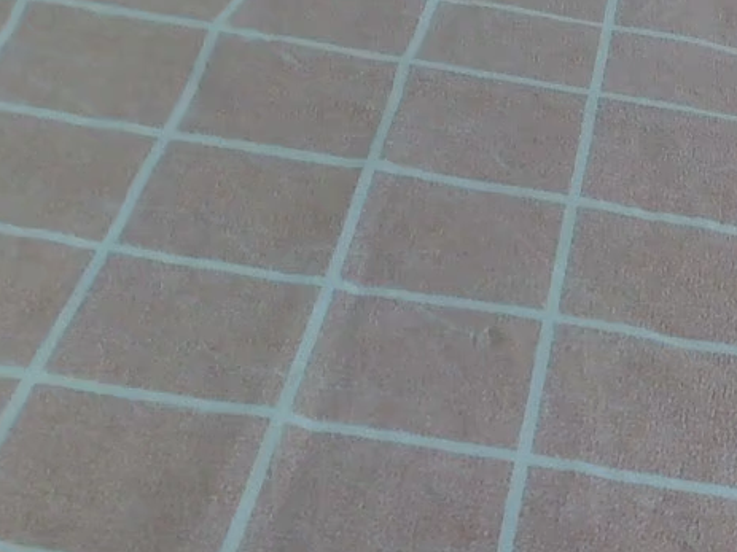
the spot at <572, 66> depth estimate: 37.9 cm
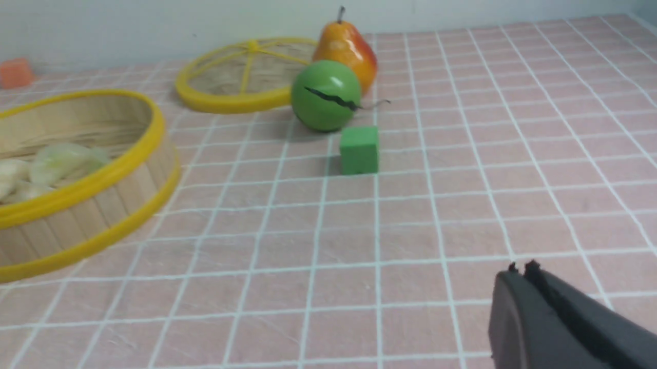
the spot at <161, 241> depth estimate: 39.2 cm
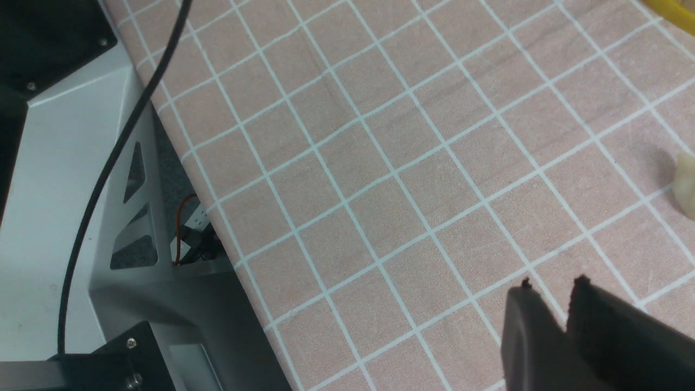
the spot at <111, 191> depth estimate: 45.9 cm
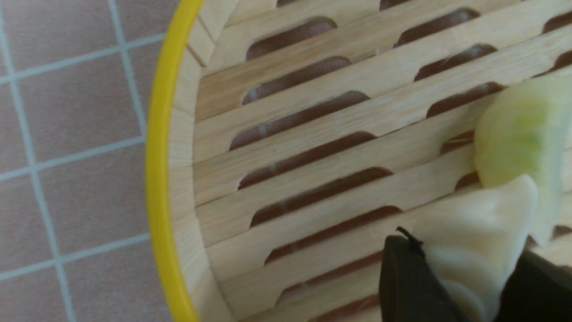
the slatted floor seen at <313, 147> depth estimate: 15.4 cm
